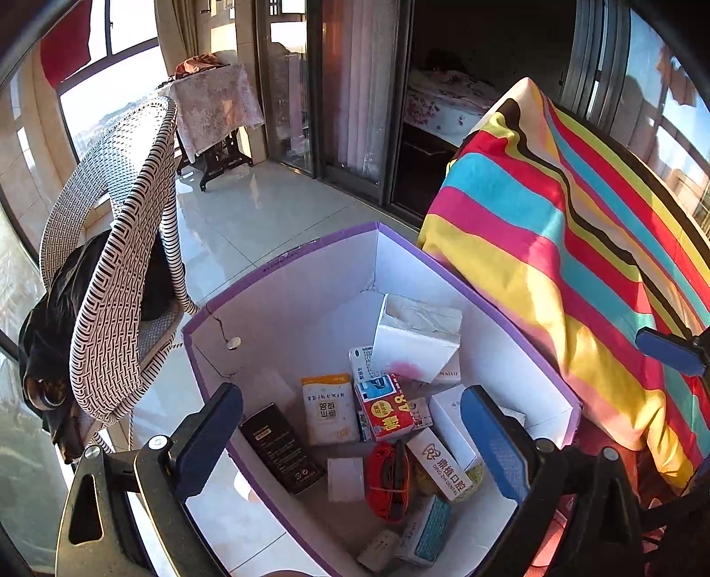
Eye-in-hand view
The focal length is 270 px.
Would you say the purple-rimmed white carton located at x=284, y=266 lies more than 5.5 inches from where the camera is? yes
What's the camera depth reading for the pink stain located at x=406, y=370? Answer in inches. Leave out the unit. 9.8
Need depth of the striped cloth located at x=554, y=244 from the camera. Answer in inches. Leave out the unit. 7.7
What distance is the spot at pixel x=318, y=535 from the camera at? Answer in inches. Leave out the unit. 6.4
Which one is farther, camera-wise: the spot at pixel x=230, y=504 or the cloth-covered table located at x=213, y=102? cloth-covered table located at x=213, y=102
